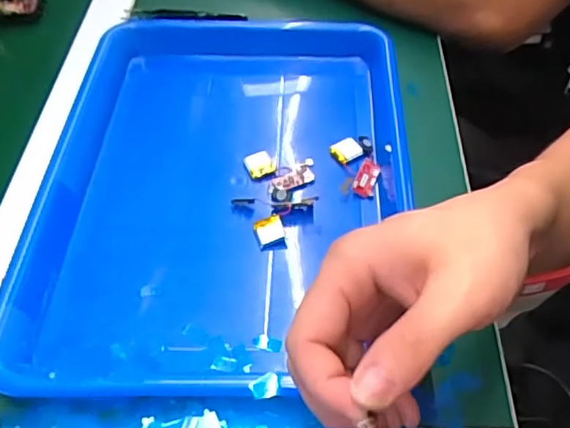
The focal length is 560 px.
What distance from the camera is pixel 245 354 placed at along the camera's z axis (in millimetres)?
332

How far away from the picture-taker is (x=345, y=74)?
0.49m

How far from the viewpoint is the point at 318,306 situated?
0.22 m

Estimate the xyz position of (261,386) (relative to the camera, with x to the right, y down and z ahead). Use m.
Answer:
(-0.012, 0.092, 0.296)

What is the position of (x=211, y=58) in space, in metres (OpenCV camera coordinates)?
(-0.064, -0.137, 0.500)

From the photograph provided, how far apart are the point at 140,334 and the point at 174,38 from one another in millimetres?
274

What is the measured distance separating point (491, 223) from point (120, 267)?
0.25 m

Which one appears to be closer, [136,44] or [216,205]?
[216,205]

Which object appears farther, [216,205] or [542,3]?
[542,3]

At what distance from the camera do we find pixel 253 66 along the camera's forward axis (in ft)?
1.66

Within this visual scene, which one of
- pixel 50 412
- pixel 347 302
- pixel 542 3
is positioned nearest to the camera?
pixel 347 302

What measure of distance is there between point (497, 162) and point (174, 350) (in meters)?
0.53

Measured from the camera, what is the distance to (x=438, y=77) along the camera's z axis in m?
0.56

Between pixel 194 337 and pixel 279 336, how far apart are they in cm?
5.2

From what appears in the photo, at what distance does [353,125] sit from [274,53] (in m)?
0.11

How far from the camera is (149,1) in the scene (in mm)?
667

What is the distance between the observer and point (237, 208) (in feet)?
1.31

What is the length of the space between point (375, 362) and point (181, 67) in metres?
0.38

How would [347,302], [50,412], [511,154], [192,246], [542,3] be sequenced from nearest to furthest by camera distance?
[347,302], [50,412], [192,246], [542,3], [511,154]

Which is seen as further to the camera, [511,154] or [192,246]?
[511,154]

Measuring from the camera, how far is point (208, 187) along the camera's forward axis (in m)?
0.42

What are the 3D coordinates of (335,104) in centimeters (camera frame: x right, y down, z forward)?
(4.2, -9.1, 46.2)

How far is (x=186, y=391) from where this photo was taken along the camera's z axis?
0.30 meters
